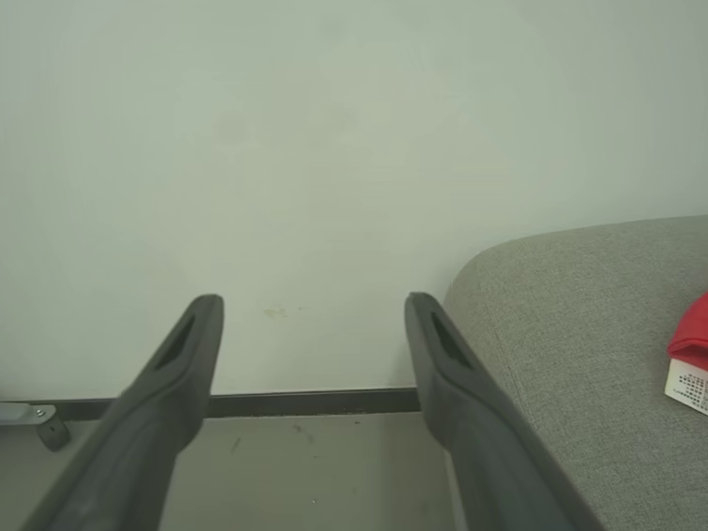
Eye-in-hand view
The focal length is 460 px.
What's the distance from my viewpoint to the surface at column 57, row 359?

77.7 cm

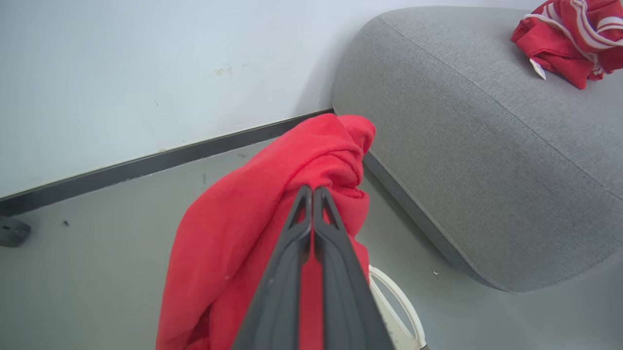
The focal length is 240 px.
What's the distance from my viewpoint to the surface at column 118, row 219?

46.8 cm

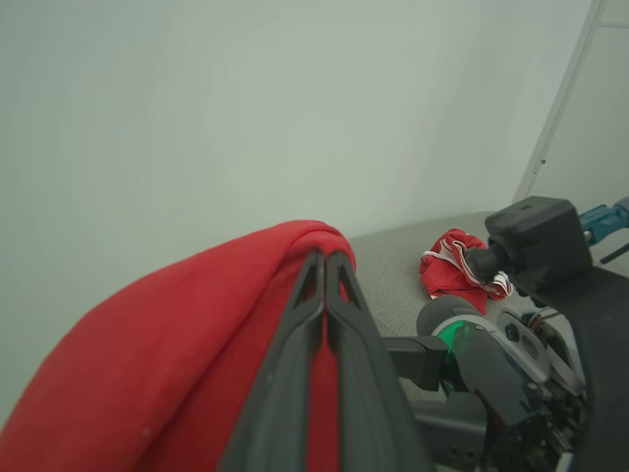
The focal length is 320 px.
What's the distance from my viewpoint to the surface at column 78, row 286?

46.9 cm

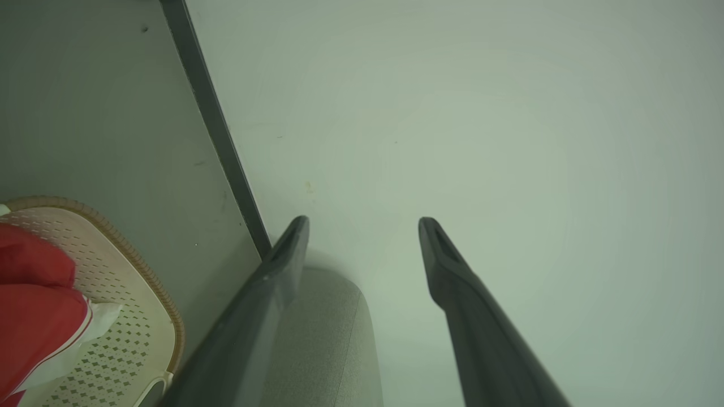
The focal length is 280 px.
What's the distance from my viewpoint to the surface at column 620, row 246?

61.3 cm

